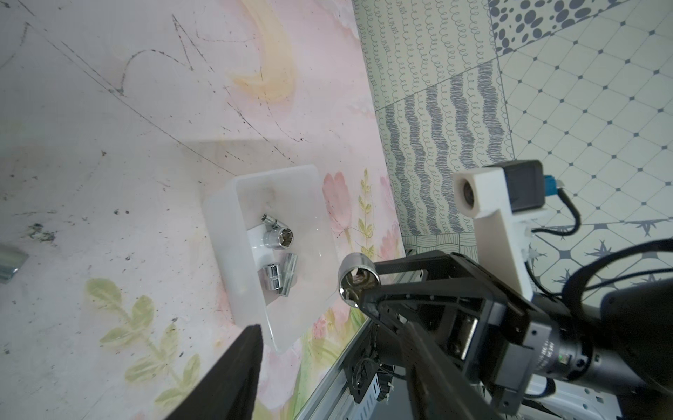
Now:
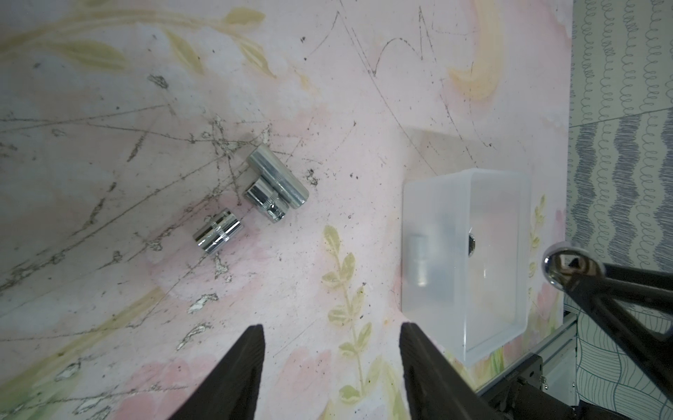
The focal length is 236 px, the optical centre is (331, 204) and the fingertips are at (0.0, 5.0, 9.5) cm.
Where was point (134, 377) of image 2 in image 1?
out of view
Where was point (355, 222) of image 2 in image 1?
[140, 261]
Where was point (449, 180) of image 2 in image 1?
[226, 190]
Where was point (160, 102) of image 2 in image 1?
out of view
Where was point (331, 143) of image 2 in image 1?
[67, 183]
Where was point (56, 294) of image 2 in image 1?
out of view
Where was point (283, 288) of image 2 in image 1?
[26, 384]
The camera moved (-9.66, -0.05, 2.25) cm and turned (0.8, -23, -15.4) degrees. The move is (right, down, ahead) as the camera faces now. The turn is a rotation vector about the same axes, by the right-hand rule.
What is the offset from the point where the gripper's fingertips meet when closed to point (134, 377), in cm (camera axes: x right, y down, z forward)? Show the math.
Same point in image 1: out of view, so can't triangulate
Estimated depth ≈ 13.7 cm
Right of the camera ≈ -11.5 cm
Down from the camera ≈ 9.5 cm
Offset = (right, down, depth) − fingertips = (-11.5, 9.5, 13.7) − (0.0, 5.0, 9.5) = (-11.5, 4.5, 4.2) cm
Would closing now pinch that exact spot? no
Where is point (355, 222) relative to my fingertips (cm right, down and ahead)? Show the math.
Same point in image 1: (140, 261)
Lens distortion: small
Without the rotation = (140, 261) rotated by (-0.8, 23, 15.4) degrees = (256, 222)
Parallax in x = 256 − 355 = -99 px
Pixels from centre = 256 − 331 = -75 px
Depth = (focal length × move right − pixels from centre × move ahead) / parallax = (236 × (-9.66) − (-75) × 2.25) / (-99) = (-2279.76 − (-168.75)) / (-99) = -2111.01 / (-99) = 21.3 cm
Right of the camera = (x − centre x) × depth / focal length = (355 − 331) × 21.3 / 236 = 2.2 cm
Down from the camera = (y − centre y) × depth / focal length = (222 − 204) × 21.3 / 236 = 1.6 cm
Offset = (right, down, depth) − fingertips = (2.2, 1.6, 21.3) − (0.0, 5.0, 9.5) = (2.2, -3.4, 11.8) cm
Would closing now pinch that exact spot? no
